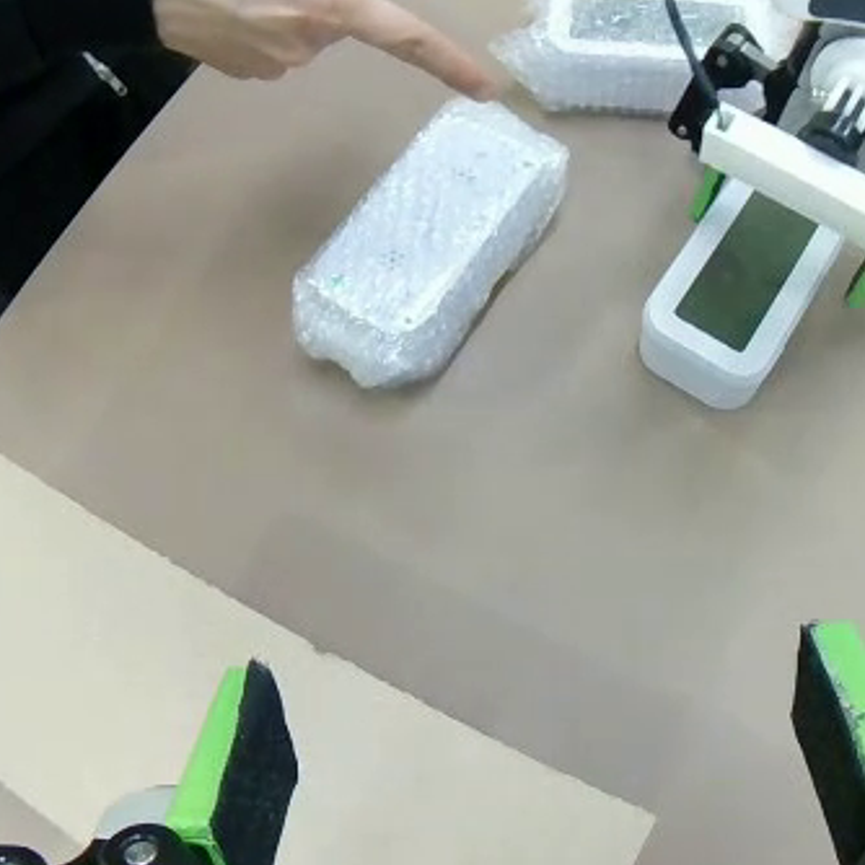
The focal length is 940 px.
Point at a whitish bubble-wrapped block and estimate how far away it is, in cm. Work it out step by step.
Position in the image: (389, 299)
Endpoints: (365, 196), (491, 291)
Size in the image = sqrt((491 - 365)**2 + (291 - 196)**2) = 158 px
Actual size ~ 8.5 cm
Distance from the camera = focal length * actual size / size in the image = 940 * 8.5 / 158 = 50.6 cm
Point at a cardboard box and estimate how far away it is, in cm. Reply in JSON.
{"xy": [27, 674], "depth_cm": 34.3}
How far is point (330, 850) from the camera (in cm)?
31.4
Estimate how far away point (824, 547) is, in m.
0.459
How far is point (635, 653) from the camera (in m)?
0.444
